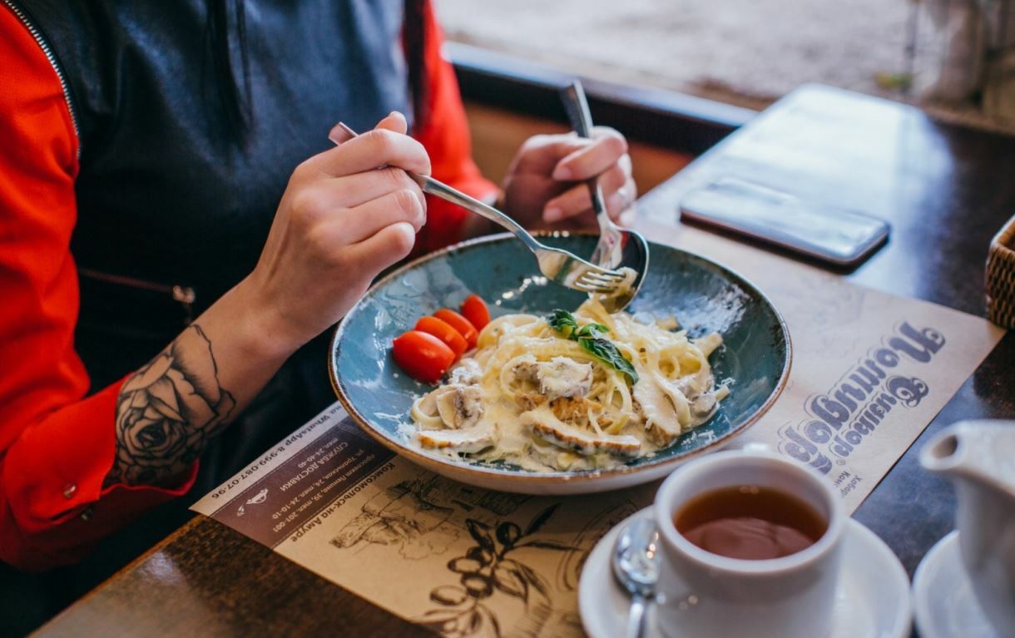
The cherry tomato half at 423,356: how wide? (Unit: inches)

1.0 inches

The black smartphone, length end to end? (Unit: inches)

5.3 inches

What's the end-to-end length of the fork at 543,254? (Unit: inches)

7.4 inches

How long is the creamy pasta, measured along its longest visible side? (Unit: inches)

6.2 inches

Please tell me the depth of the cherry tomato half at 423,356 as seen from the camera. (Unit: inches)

29.6 inches

